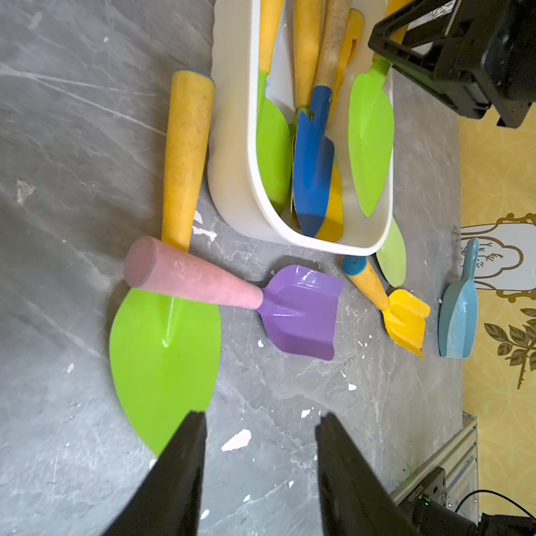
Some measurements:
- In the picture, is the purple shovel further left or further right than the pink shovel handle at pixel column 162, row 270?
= right
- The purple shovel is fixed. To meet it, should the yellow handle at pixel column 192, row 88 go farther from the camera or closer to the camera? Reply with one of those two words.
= farther
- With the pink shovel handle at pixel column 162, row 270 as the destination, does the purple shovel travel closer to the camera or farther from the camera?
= closer
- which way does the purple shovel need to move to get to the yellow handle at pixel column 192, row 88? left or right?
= left
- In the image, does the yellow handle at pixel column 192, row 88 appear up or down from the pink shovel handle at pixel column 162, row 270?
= up
